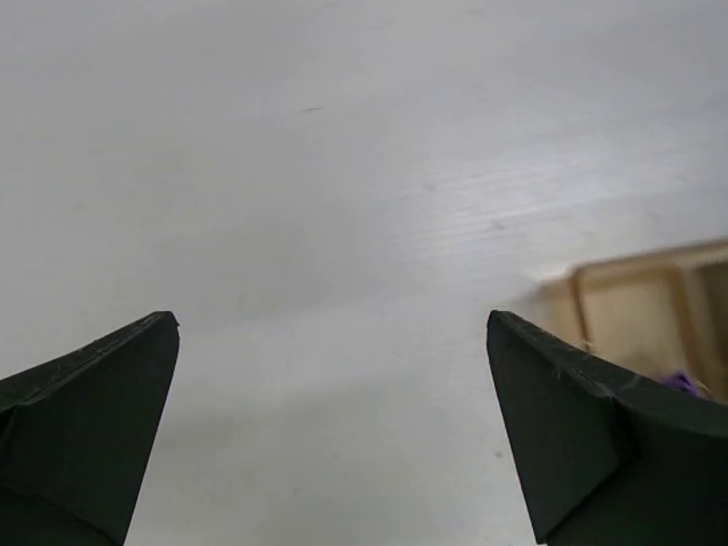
(1) If you stretched a string from the tan tray seen at (645, 305) straight to pixel (287, 219), how long would it be? Round it.
Solution: 20 centimeters
(2) Please report the distance between the lens and the tan tray seen at (645, 305). Round it.
Solution: 28 centimeters
(3) If I'm looking through this camera, how far away is pixel (158, 42)? Round it.
Solution: 31 centimeters
(4) Find the distance between pixel (422, 305) and the camera. Round it.
Solution: 29 centimeters
(5) distance from pixel (343, 387) to pixel (198, 450)? Round it.
Solution: 9 centimeters
(6) What's the spatial distance between pixel (422, 305) and pixel (545, 303)? Round it.
Solution: 6 centimeters
(7) Pixel (592, 72) is how far from the camera? Round it.
Solution: 29 centimeters
